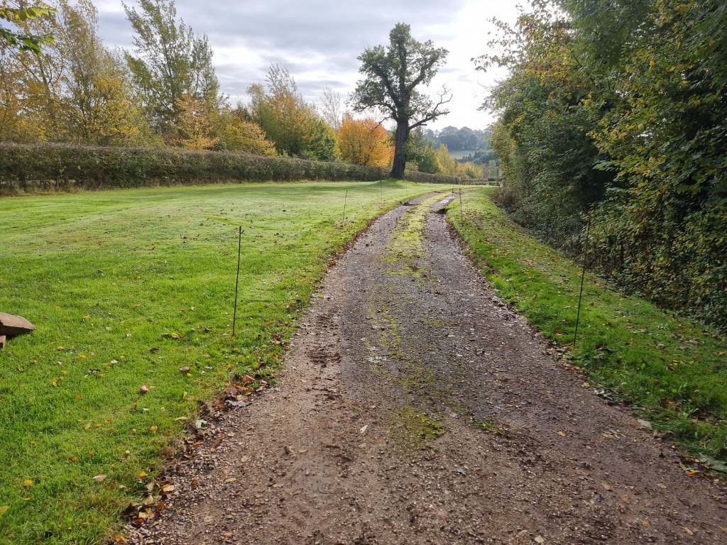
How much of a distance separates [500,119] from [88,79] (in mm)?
29640

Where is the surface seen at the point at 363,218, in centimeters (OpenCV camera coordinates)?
(-2, -241, 1700)

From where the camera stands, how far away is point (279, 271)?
9273 millimetres

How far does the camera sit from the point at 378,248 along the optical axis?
12258 millimetres

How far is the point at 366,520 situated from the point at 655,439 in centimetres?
333

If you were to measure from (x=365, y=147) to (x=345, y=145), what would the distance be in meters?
2.87

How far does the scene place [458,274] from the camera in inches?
391

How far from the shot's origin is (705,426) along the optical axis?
13.9 feet

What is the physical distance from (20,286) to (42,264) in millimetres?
1362

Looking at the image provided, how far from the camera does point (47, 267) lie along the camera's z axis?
8469mm

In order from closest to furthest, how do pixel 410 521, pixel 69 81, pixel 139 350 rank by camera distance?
pixel 410 521 → pixel 139 350 → pixel 69 81

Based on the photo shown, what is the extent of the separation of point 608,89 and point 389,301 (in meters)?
9.35

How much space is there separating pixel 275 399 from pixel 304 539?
6.42 feet

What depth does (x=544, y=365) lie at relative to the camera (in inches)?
224

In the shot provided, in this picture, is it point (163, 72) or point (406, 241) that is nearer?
point (406, 241)

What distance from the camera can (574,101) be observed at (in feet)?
50.9

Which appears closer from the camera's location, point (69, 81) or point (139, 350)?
point (139, 350)

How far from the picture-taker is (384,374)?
5.34 m

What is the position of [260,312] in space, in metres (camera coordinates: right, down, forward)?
(-1.89, 0.73, 7.00)

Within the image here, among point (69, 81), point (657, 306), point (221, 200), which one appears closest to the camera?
point (657, 306)

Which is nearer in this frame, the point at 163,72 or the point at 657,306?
the point at 657,306

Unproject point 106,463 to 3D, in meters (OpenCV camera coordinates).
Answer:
(-2.42, 1.79, 3.61)

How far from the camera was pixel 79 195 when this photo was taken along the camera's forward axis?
20031 millimetres
